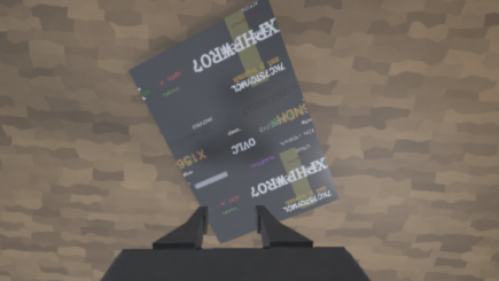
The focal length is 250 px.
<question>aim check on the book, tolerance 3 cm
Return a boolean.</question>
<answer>false</answer>
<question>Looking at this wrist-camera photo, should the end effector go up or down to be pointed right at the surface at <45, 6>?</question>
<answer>Head up to aim at the surface at <45, 6>.</answer>
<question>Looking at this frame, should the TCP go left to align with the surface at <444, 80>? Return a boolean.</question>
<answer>false</answer>
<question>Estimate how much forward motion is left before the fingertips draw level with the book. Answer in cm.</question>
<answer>I'd say 7.6 cm.</answer>
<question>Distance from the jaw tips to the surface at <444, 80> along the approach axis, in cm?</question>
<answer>8.9 cm.</answer>
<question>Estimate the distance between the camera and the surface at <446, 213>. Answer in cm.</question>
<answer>That's 27.5 cm.</answer>
